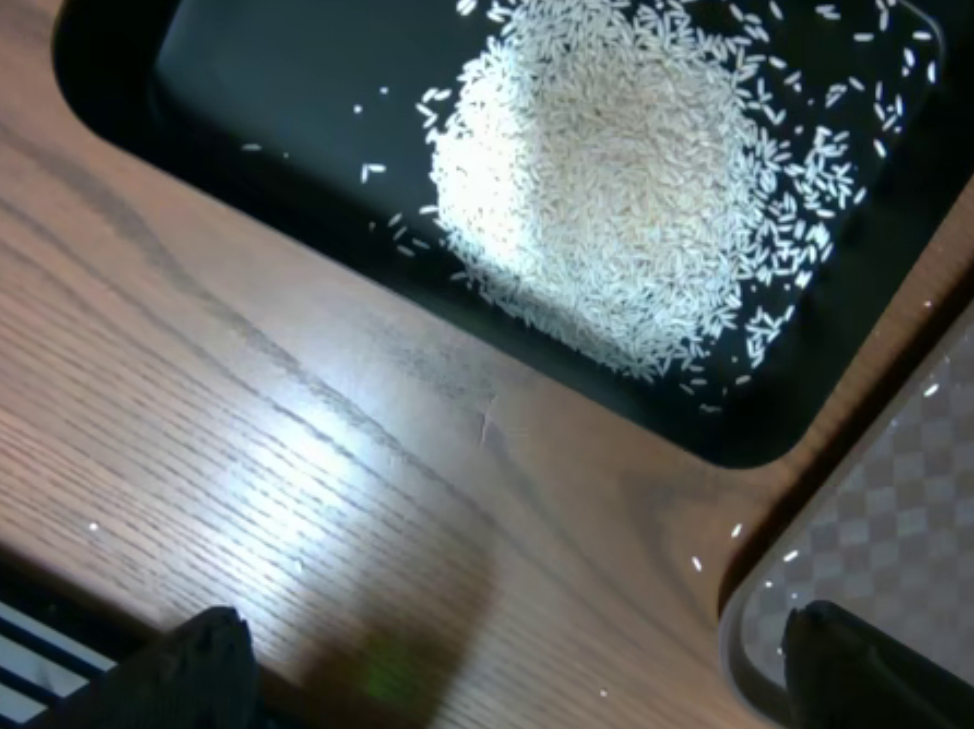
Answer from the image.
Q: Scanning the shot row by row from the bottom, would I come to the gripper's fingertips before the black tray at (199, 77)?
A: Yes.
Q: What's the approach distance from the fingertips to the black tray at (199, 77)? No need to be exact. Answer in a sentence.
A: The remaining forward travel before the fingers are even with the black tray at (199, 77) is 0.20 metres.
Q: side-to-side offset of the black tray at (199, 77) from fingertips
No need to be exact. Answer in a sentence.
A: Seen from the wrist camera, the black tray at (199, 77) is offset from the fingertips by 0.11 metres left.
